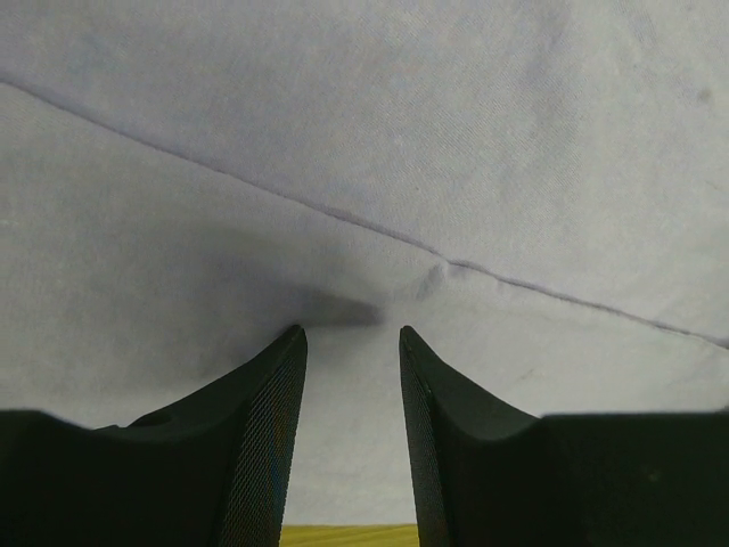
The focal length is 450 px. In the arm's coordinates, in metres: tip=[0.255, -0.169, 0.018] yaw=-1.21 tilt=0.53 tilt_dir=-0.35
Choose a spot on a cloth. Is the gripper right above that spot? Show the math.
Cloth: pixel (497, 179)
Going straight down, the gripper lands at: (340, 322)
Error right in the image ≈ 0.057 m
Error up in the image ≈ 0.045 m
Image right, in the arm's axes = (cos(yaw), sin(yaw)) = (cos(-1.21), sin(-1.21)) = (0.353, -0.936)
Image up, in the arm's axes = (-sin(yaw), cos(yaw)) = (0.936, 0.353)
Move = error right · image right + error up · image up = 0.057 · (0.353, -0.936) + 0.045 · (0.936, 0.353) = (0.062, -0.037) m
Goal = tip + move = (0.255, -0.169) + (0.062, -0.037) = (0.317, -0.206) m
Length of the move = √(0.062² + (-0.037)²) = 0.072 m
Lined up (within 0.02 m)? 0.072 ≥ 0.02, so no
